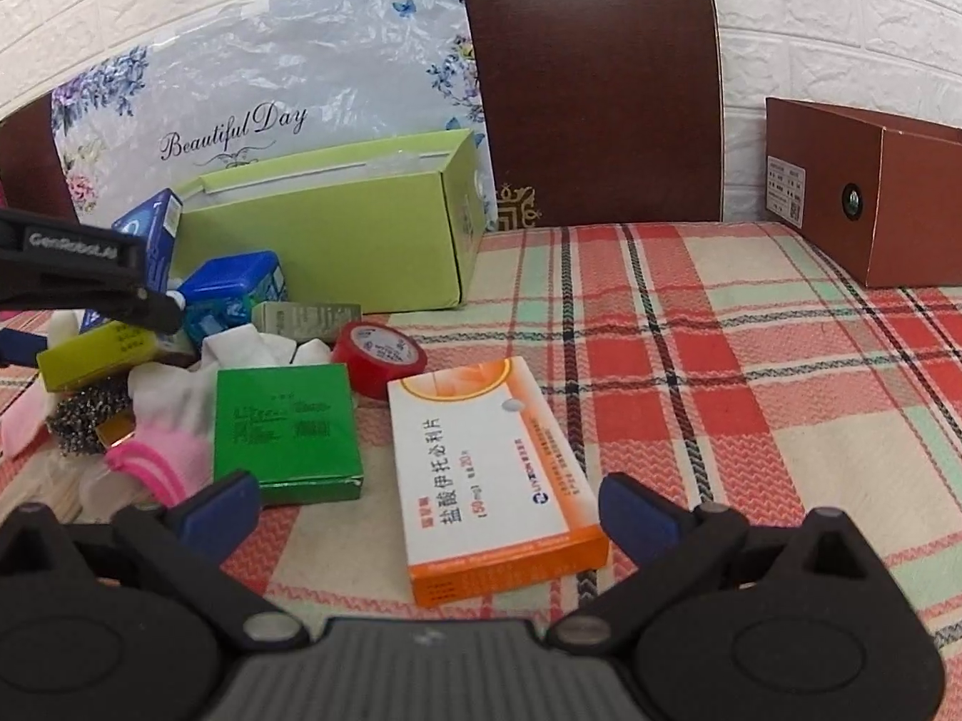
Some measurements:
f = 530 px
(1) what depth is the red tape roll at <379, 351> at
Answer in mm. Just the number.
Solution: 259
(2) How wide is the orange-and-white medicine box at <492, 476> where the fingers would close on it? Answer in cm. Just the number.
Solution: 6.5
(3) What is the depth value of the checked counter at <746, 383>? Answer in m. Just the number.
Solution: 0.228
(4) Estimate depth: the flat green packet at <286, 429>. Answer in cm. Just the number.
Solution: 21.0
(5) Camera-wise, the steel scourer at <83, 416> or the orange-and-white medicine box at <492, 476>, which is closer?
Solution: orange-and-white medicine box
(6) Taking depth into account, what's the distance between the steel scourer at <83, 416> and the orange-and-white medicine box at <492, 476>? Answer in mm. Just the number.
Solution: 212
